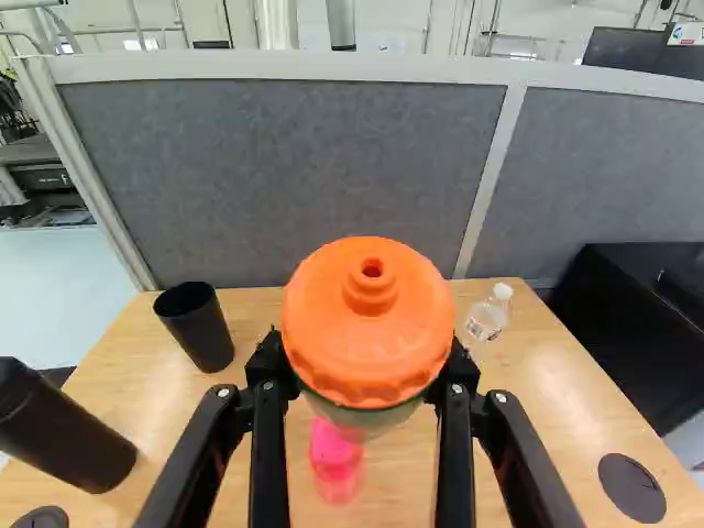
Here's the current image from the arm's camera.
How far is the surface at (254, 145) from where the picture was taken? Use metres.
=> 0.523 m or so.
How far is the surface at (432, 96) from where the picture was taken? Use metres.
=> 0.499 m or so.
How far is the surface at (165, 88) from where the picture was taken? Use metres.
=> 0.452 m or so.
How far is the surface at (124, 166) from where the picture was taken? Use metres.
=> 0.522 m or so.
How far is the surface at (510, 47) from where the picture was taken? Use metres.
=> 4.764 m or so.
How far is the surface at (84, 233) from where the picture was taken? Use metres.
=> 2.278 m or so.
